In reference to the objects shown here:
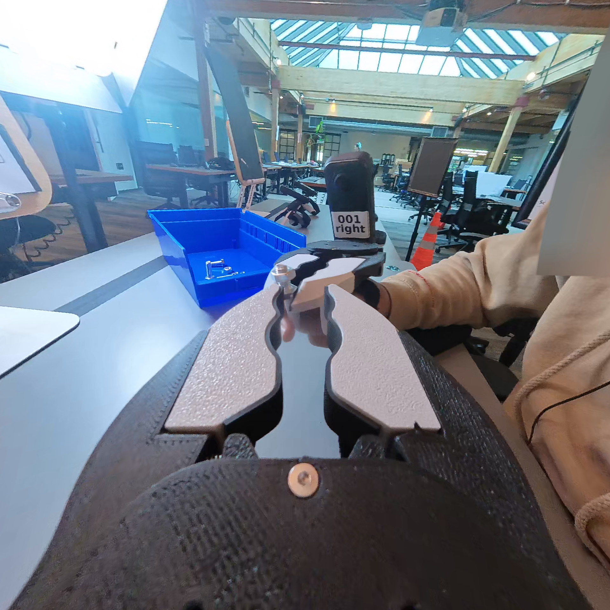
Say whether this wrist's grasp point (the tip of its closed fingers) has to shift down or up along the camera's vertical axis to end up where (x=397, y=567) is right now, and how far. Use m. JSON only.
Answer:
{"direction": "down", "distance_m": 0.050}

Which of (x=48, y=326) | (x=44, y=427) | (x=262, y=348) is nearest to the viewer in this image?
(x=262, y=348)

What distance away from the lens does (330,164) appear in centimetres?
23.6

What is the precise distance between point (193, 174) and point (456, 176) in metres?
4.204

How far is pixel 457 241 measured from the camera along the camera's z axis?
371.0 centimetres

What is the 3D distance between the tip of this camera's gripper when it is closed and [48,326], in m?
0.393

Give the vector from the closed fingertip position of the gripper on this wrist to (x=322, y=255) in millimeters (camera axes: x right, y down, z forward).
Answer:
(17, -39, 102)

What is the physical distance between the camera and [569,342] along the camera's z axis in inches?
9.45

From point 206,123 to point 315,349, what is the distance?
575.6 cm

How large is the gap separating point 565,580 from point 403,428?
0.104 feet

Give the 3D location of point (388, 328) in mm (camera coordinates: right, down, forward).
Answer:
(31, 9, 96)

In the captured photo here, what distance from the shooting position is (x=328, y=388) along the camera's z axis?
2.88 inches

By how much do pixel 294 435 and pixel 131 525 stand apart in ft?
0.703

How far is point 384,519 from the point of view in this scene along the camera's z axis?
4.5 cm

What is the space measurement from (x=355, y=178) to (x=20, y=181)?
0.382m

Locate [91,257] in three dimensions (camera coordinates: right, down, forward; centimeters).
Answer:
(-46.5, -10.3, 55.7)

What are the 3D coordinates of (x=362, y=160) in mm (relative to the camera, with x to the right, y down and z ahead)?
(50, -127, 226)

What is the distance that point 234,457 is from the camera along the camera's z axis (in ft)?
0.185

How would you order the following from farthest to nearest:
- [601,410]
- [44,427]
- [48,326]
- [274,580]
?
[48,326], [44,427], [601,410], [274,580]

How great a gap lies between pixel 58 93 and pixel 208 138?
17.358ft

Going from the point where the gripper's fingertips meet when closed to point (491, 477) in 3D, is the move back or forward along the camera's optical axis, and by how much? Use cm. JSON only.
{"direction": "back", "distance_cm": 9.0}

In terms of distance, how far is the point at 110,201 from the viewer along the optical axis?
4.481 meters

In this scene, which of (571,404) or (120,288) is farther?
(120,288)

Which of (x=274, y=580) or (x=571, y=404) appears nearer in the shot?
(x=274, y=580)

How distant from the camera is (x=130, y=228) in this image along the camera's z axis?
10.562 feet

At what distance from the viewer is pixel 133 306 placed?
404 mm
